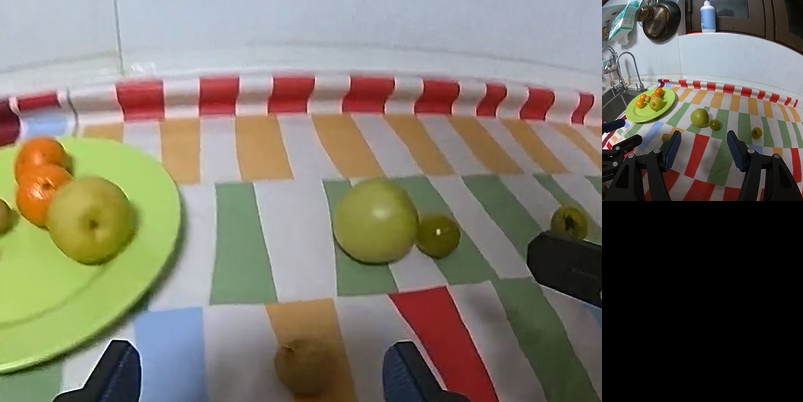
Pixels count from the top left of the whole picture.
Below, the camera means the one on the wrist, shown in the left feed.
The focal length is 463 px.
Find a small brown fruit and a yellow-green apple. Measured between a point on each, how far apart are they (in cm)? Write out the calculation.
Small brown fruit: pixel (305, 365), depth ≈ 19.3 cm
Yellow-green apple: pixel (88, 218), depth ≈ 23.8 cm
Offset across the image ≈ 12.9 cm
Depth offset = 23.8 - 19.3 = 4.5 cm
Total distance = √(offset across the image² + depth offset²) = √(12.9² + 4.5²) = 13.7 cm
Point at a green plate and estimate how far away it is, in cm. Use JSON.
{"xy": [17, 321], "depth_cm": 22.2}
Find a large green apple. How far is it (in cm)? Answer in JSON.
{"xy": [376, 220], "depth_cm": 24.7}
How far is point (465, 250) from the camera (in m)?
0.282
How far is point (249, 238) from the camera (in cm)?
28.8
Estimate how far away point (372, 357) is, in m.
0.219
